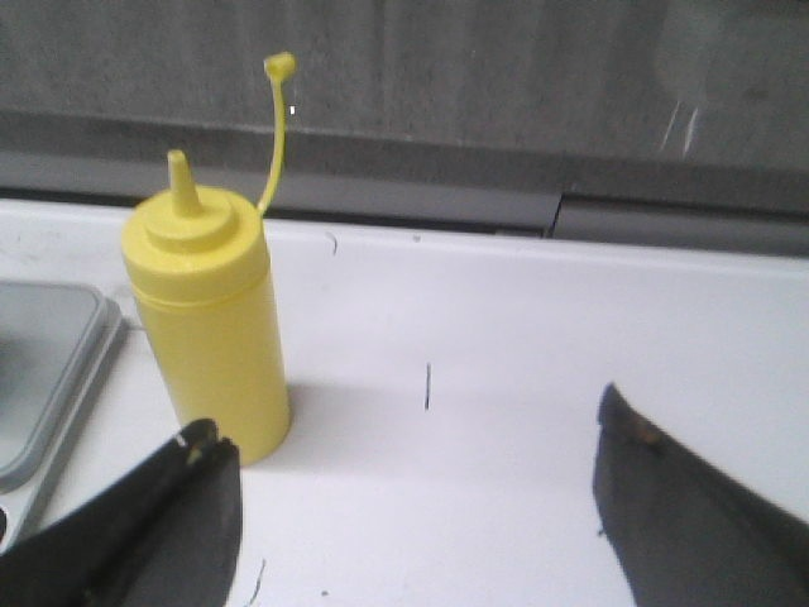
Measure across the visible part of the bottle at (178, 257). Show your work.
Real size ≈ 6.0 cm
Endpoints: (124, 257), (269, 259)
Apparent size = √((269 − 124)² + (259 − 257)²) = 145 px
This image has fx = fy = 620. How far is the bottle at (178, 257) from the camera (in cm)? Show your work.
Distance from the camera = focal length × real size / apparent size = 620 × 6.0 / 145 = 25.7 cm
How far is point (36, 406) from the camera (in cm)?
35.1
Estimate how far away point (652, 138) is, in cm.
48.7
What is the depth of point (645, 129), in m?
0.497
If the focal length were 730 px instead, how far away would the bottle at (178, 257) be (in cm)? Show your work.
Distance from the camera = focal length × real size / apparent size = 730 × 6.0 / 145 = 30.2 cm
